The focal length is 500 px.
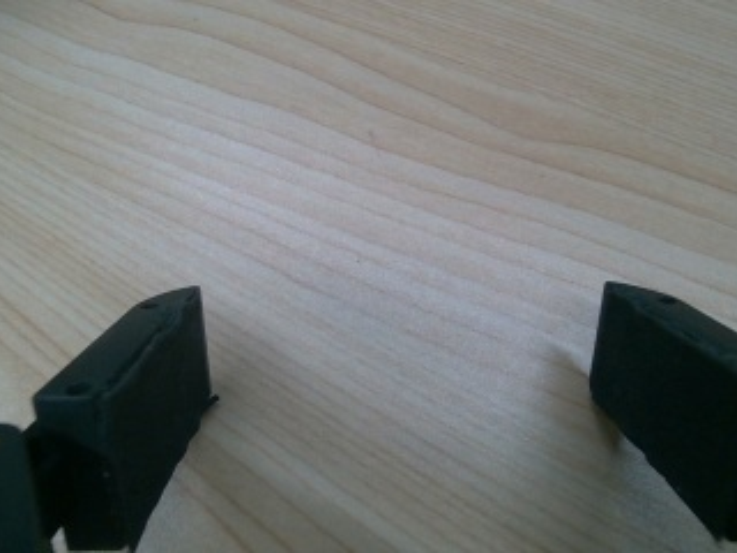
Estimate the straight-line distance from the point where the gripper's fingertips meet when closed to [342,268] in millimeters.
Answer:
16

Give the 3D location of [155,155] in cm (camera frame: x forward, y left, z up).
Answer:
(13.2, 5.7, 3.2)

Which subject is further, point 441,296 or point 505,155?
point 505,155

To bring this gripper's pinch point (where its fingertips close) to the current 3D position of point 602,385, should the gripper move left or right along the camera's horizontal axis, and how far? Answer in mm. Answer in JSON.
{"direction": "right", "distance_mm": 39}

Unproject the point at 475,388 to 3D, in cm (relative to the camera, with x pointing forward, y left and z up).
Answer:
(10.3, -2.2, -2.3)

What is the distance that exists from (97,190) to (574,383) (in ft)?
0.401

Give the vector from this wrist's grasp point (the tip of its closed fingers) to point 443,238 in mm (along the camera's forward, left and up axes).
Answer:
(8, -11, 16)

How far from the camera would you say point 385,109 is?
0.141 m

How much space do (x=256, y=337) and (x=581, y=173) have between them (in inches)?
3.63

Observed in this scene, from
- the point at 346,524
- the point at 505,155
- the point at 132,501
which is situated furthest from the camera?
the point at 505,155

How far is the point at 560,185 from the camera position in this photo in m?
0.129

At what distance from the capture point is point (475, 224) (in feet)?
0.403

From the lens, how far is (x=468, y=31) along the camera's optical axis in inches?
6.24

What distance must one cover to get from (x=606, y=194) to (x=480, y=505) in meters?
0.083

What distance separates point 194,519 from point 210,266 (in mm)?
54

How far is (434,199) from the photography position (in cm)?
12.6

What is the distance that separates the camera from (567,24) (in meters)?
0.161

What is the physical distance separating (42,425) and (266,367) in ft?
0.164

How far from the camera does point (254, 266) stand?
11.6cm

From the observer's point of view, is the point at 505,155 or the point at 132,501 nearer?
the point at 132,501

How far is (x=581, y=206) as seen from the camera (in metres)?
0.126

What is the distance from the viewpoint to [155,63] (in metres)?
0.149

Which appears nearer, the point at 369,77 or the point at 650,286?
the point at 650,286

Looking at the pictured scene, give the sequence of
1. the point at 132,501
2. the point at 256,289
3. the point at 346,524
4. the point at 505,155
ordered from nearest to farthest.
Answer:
the point at 132,501 → the point at 346,524 → the point at 256,289 → the point at 505,155

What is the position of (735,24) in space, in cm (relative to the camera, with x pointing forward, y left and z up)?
(16.3, -11.8, 8.1)

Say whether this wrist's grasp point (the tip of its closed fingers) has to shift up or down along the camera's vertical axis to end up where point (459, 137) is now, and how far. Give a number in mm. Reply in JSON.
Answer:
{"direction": "up", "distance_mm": 44}

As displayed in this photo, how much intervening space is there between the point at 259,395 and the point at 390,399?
1.05 inches
